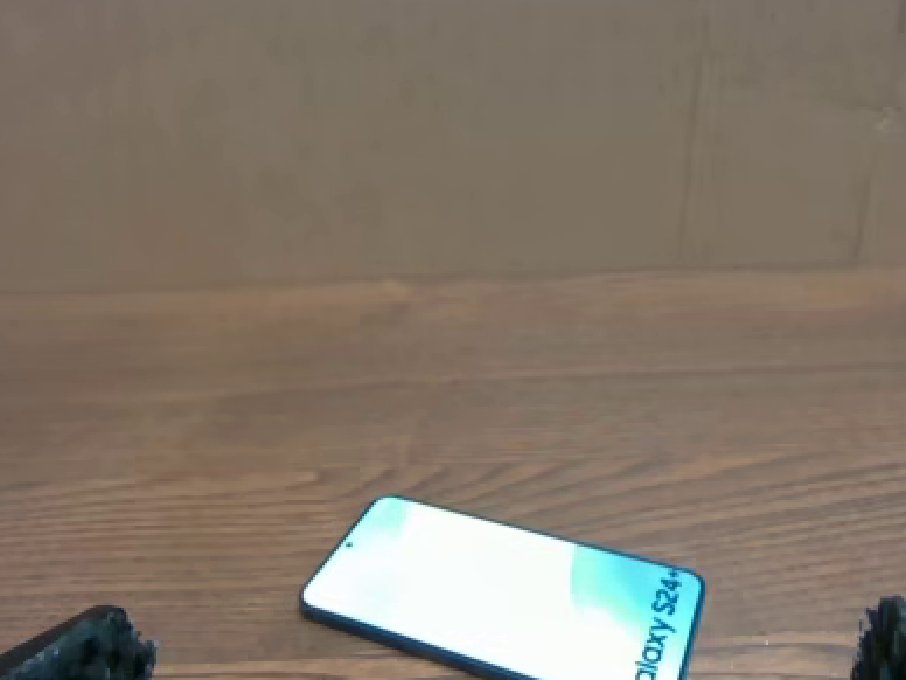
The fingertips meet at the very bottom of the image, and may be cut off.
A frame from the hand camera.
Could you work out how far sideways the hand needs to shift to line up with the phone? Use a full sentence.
The arm's lateral step to align the jaws with the phone is 0.8 inches right.

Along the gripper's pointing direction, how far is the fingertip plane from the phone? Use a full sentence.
The forward distance from the fingertips along the approach axis to the phone is 6.2 inches.

